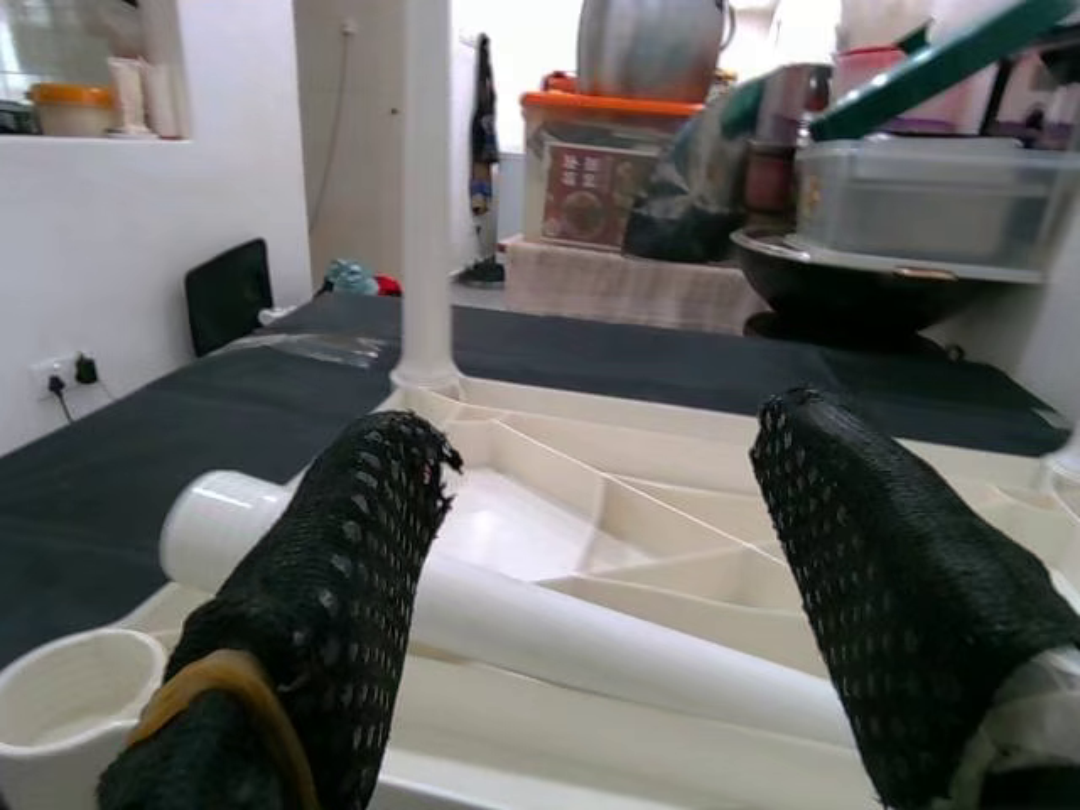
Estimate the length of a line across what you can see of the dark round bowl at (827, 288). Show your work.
True size ≈ 26.0 cm
Opposite edges: (741, 267), (947, 317)
Size in the image = √((947 − 741)² + (317 − 267)²) = 212 px
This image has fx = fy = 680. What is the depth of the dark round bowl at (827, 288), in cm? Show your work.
Distance = focal length × true size ÷ size in the image = 680 × 26.0 ÷ 212 = 83.4 cm
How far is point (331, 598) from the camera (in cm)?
6.3
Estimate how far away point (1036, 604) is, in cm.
5.7
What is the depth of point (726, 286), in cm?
113.0
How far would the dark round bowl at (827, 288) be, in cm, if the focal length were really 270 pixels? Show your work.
Distance = focal length × true size ÷ size in the image = 270 × 26.0 ÷ 212 = 33.1 cm
